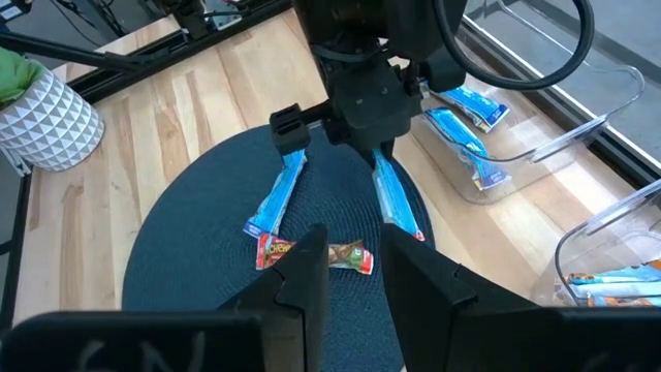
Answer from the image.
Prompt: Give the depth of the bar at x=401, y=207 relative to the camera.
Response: 14.3 in from the camera.

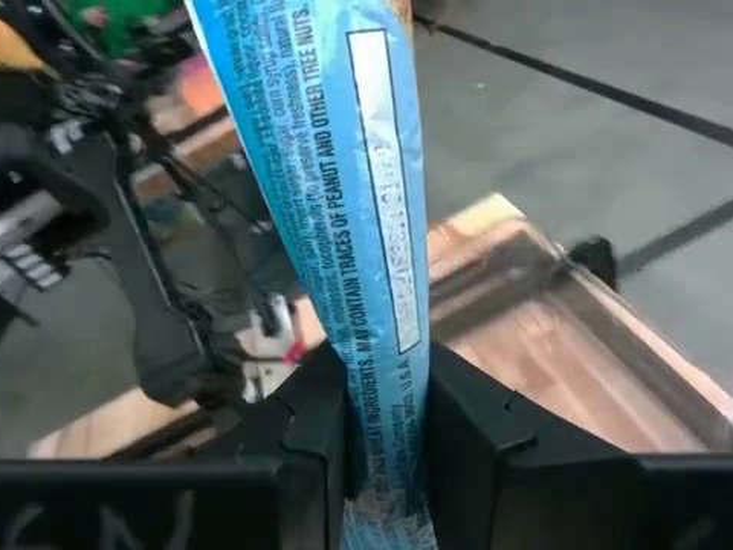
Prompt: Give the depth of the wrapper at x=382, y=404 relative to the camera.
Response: 3.1 in from the camera.

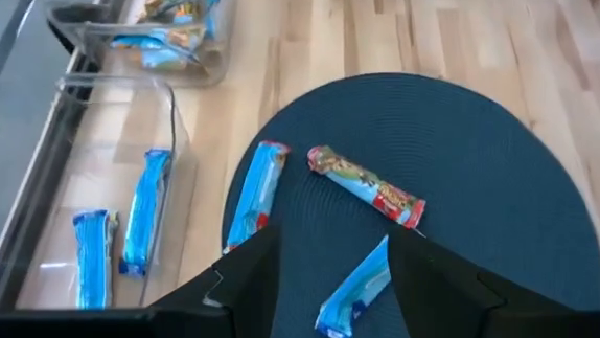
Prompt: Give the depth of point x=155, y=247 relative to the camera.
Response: 12.8 in from the camera.

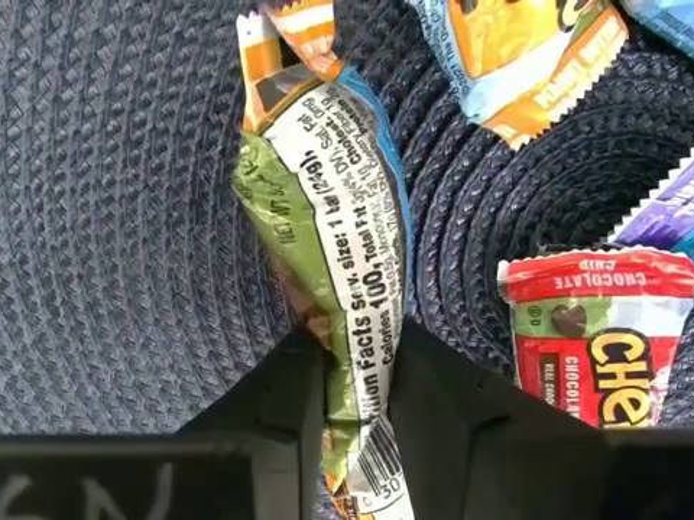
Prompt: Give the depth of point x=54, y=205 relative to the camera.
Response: 3.7 in from the camera.

